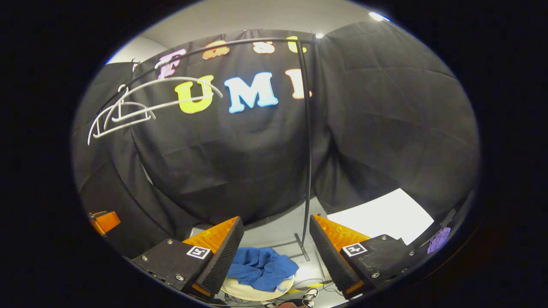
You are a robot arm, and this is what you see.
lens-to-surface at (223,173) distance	39.6 inches
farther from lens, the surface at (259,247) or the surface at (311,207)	the surface at (311,207)
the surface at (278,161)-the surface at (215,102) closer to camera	the surface at (215,102)
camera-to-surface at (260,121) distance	38.4 inches
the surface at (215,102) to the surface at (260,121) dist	15.2 inches
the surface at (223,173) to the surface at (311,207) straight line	37.3 inches
